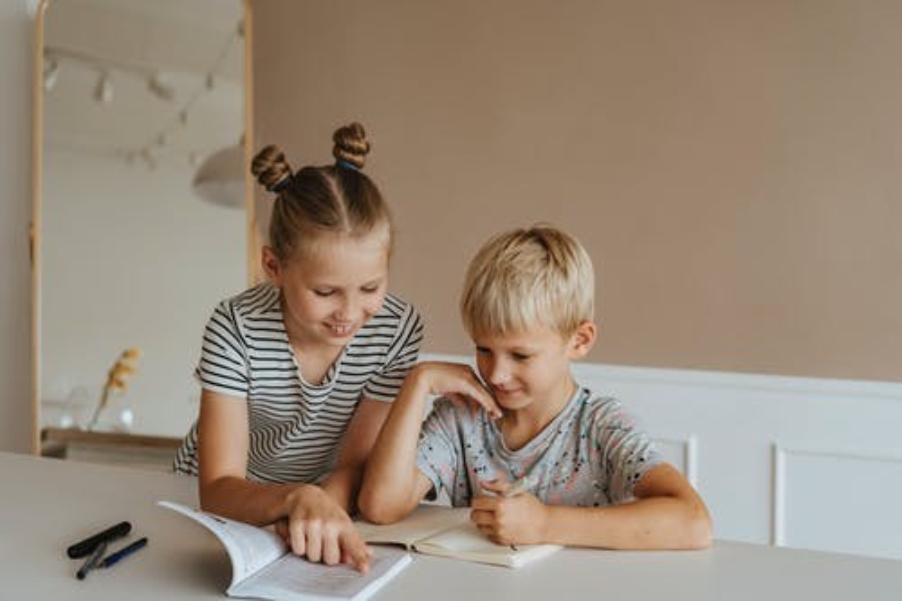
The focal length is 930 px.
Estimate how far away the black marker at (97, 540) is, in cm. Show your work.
Opposite edges: (67, 556), (132, 525)
Physical size across the line of sight ≈ 8.9 cm
Size in the image = √((132 − 67)² + (556 − 525)²) = 72 px
Distance from the camera = focal length × physical size / size in the image = 930 × 8.9 / 72 = 115.0 cm
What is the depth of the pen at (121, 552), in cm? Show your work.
Opposite edges: (98, 567), (148, 538)
Physical size across the line of sight ≈ 6.9 cm
Size in the image = √((148 − 98)² + (567 − 538)²) = 58 px
Distance from the camera = focal length × physical size / size in the image = 930 × 6.9 / 58 = 110.6 cm
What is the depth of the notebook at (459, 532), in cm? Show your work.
Opposite edges: (357, 522), (549, 555)
Physical size across the line of sight ≈ 24.7 cm
Size in the image = √((549 − 357)² + (555 − 522)²) = 195 px
Distance from the camera = focal length × physical size / size in the image = 930 × 24.7 / 195 = 117.8 cm
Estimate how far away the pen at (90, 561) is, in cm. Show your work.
Opposite edges: (108, 545), (76, 578)
Physical size across the line of sight ≈ 5.4 cm
Size in the image = √((108 − 76)² + (578 − 545)²) = 46 px
Distance from the camera = focal length × physical size / size in the image = 930 × 5.4 / 46 = 109.2 cm
